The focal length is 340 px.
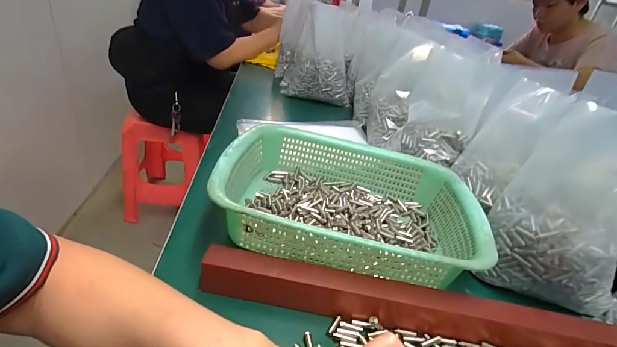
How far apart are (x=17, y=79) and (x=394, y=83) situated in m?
1.437

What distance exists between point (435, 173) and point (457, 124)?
0.306 ft

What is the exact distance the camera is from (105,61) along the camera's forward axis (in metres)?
1.190

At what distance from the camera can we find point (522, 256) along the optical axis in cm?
35.3

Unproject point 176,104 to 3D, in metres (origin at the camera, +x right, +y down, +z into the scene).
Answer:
(-0.464, -0.242, 1.191)

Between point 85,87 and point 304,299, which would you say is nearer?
point 304,299

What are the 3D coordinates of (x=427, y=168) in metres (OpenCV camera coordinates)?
(0.170, -0.007, 0.484)

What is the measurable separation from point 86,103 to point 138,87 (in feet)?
0.813

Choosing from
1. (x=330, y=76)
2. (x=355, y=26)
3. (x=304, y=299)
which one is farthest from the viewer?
(x=355, y=26)

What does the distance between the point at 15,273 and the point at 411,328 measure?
0.316 meters

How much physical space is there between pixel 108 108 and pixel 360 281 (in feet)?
4.514

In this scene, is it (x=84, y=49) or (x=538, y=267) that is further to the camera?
(x=84, y=49)

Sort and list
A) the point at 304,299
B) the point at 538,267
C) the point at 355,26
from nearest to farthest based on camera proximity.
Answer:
the point at 304,299 < the point at 538,267 < the point at 355,26

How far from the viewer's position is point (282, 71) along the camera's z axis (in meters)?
1.014

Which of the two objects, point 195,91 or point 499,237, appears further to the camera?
point 195,91

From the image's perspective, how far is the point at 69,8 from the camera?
1.150 meters

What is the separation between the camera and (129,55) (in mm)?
1149

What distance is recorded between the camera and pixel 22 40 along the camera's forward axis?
120.9 centimetres

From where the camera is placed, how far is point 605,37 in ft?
3.582

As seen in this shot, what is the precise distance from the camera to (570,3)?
3.646 feet

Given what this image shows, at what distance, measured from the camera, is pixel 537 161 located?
1.325 ft

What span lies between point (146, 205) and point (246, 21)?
0.862 meters

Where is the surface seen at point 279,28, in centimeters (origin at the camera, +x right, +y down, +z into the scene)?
(-9.5, -47.0, 110.0)
